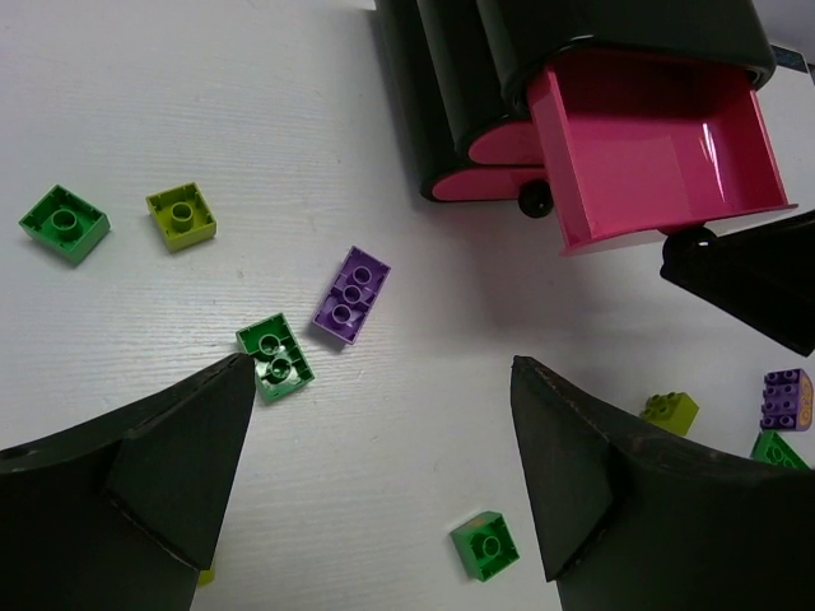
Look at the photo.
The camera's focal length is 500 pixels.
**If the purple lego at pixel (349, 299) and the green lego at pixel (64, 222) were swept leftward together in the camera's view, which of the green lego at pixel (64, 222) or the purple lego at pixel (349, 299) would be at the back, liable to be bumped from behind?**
The purple lego

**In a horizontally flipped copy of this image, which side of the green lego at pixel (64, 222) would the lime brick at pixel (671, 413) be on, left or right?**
Left

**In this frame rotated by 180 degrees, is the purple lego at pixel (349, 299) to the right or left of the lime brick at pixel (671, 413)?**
Right

